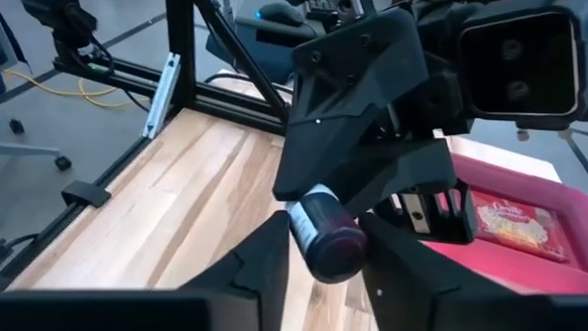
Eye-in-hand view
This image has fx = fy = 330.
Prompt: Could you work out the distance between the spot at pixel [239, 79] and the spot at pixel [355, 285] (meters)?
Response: 0.515 m

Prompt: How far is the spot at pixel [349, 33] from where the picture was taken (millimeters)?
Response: 138 mm

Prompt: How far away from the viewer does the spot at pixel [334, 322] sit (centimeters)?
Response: 38.3 cm

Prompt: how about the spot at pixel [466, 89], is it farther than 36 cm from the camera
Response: No

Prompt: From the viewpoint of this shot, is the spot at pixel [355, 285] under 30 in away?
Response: Yes

